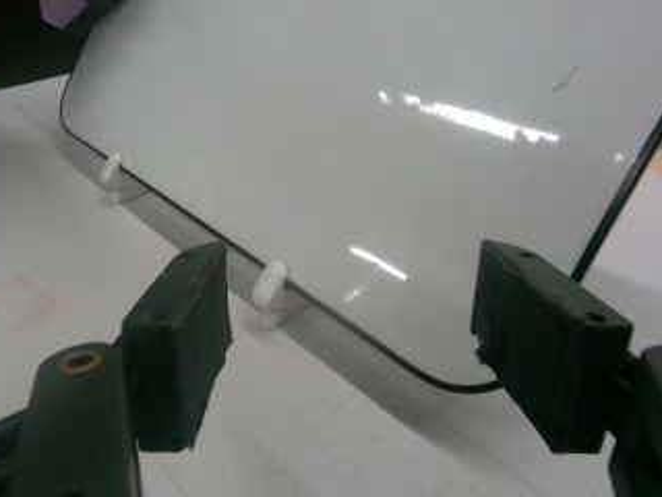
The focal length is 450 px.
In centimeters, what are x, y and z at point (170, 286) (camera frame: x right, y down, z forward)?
(-2.9, 0.7, 8.0)

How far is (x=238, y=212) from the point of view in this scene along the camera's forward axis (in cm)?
23.7

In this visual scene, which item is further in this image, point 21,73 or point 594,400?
point 21,73

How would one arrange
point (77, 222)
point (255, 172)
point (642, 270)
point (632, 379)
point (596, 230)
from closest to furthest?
point (632, 379), point (596, 230), point (255, 172), point (642, 270), point (77, 222)

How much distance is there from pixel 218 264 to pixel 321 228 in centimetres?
12.0

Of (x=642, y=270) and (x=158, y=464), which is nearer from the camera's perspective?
(x=158, y=464)

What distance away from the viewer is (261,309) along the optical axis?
0.22 m

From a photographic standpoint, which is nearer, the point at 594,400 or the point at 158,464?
the point at 594,400

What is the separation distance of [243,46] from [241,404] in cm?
19.4

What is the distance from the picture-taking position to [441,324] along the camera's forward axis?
0.18 metres

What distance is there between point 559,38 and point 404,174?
7.5 cm

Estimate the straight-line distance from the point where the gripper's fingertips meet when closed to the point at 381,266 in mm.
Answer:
81

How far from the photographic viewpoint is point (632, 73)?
0.516 feet

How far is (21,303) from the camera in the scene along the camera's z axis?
23.8cm

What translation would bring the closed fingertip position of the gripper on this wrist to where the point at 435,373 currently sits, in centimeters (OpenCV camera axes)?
(3.6, 4.2, 6.2)

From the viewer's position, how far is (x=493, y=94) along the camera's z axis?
18.0 centimetres

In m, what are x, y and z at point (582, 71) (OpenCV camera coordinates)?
(0.090, -0.064, 0.165)

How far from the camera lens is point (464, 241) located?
17.7cm

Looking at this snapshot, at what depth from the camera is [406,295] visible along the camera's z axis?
0.606 feet

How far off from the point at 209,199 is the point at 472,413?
171 mm

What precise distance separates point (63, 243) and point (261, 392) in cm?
17.5

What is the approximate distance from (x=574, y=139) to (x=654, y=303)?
14.2 cm

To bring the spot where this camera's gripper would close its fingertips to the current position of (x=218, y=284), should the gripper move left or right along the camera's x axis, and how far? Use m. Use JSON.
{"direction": "left", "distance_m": 0.027}

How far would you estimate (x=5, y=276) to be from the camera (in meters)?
0.25

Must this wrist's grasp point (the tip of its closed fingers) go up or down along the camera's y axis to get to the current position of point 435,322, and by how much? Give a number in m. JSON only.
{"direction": "down", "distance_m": 0.022}

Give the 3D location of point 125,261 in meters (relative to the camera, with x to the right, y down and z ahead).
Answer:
(-0.125, 0.008, 0.268)

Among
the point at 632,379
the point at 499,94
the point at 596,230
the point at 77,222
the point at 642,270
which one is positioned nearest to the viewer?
the point at 632,379
